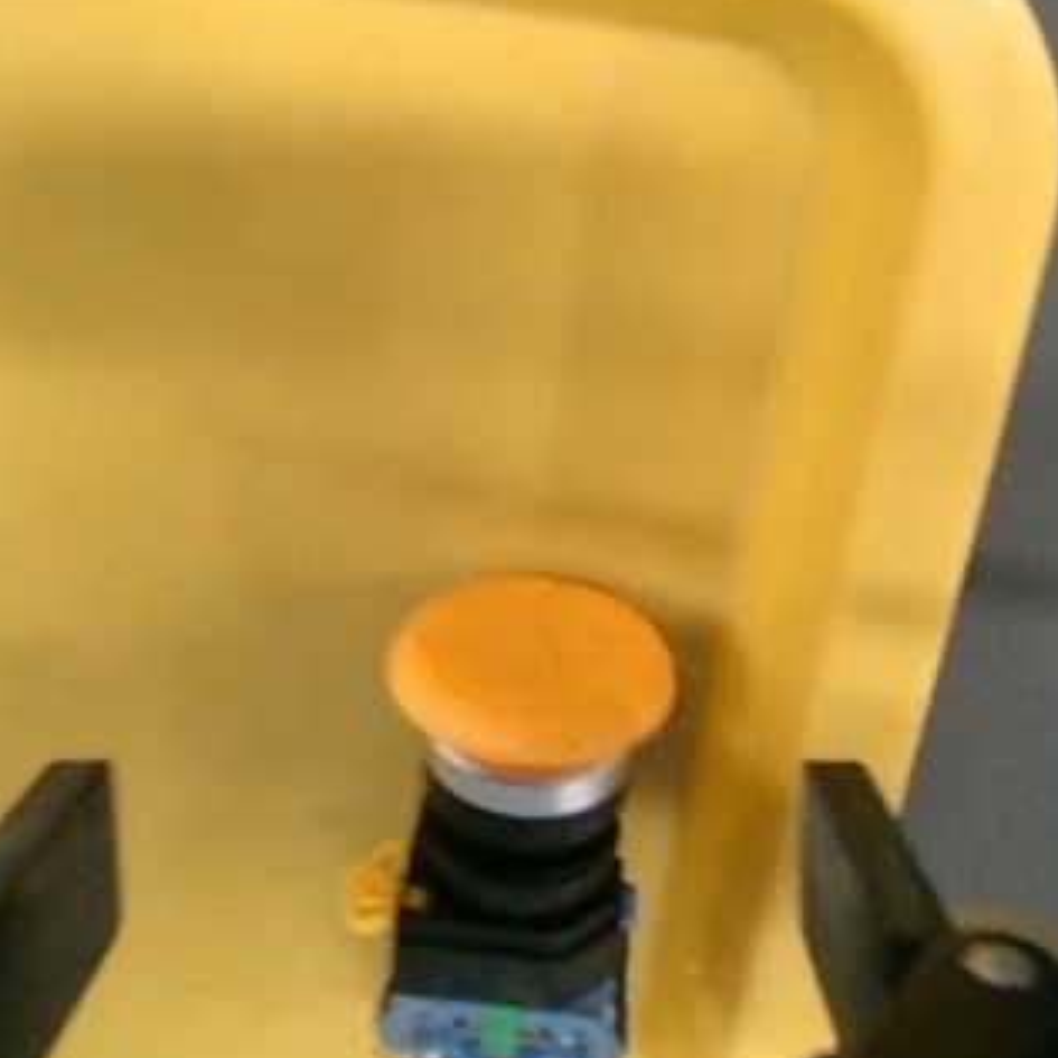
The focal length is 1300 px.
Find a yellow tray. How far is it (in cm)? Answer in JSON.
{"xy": [72, 223], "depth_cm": 18.7}
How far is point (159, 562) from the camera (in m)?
0.202
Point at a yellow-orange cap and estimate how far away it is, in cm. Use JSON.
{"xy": [525, 673], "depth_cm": 17.3}
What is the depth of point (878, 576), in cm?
16.3
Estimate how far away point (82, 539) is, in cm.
20.2
